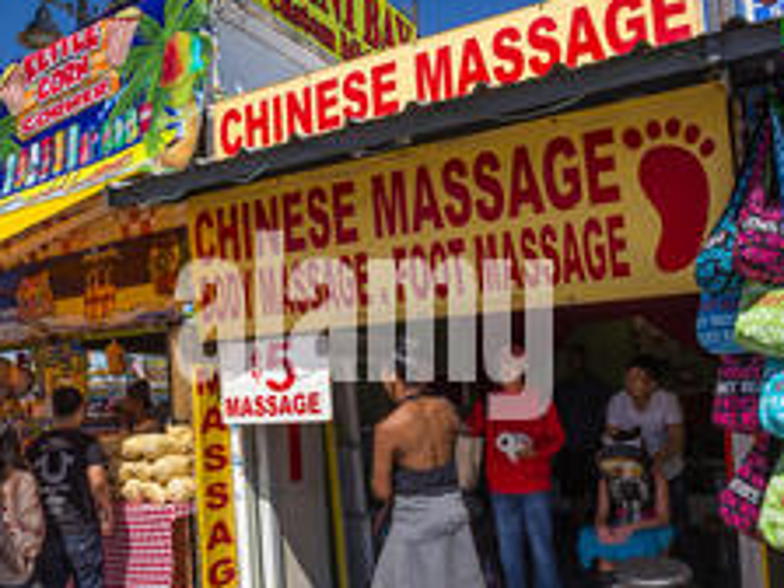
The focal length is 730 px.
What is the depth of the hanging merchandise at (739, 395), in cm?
332.6
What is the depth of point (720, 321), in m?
3.322
